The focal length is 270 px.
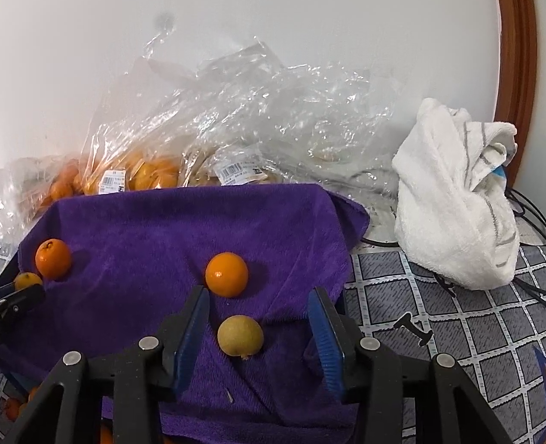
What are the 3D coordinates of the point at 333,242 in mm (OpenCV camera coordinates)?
(44, 15, 190)

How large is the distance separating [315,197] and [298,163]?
0.254 ft

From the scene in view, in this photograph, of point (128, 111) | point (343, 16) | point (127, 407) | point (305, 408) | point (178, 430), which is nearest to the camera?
point (127, 407)

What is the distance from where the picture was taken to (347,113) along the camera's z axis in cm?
29.8

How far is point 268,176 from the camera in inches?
10.96

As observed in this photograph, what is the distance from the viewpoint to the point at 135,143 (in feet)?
1.093

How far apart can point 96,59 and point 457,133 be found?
1.615 feet

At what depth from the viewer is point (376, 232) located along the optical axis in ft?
0.797

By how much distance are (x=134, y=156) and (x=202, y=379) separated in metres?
0.310

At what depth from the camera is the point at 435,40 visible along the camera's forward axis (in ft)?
0.909

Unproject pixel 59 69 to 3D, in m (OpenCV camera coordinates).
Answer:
(-0.368, -0.270, 0.289)

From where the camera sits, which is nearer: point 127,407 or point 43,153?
point 127,407

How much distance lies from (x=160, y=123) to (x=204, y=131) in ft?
0.234

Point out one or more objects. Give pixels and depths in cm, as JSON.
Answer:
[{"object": "towel", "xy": [150, 229], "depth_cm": 25.5}, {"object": "small orange fruit", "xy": [227, 275], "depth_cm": 17.9}, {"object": "yellowish fruit", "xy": [240, 336], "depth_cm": 14.3}, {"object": "plastic bags", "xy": [210, 135], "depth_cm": 32.1}]

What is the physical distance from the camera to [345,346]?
7.5cm

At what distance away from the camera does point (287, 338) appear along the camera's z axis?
15.9 cm

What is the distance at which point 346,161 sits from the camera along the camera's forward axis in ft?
1.023

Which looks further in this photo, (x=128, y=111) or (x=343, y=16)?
(x=128, y=111)
